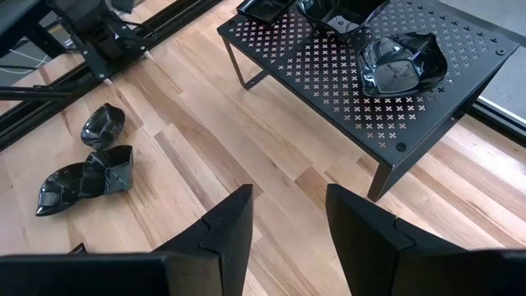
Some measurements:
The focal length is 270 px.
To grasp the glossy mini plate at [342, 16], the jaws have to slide right.
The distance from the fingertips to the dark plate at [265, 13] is 0.33 meters.
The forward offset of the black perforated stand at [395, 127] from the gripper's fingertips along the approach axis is 0.18 meters.
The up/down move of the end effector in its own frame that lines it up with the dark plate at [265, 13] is 0.10 meters up.
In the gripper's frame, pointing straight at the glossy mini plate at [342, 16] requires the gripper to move up.
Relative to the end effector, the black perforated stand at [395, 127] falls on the right.
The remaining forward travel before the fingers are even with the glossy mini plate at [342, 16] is 0.31 meters.
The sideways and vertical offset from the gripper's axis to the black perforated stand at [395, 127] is 0.12 meters right and 0.02 meters down.
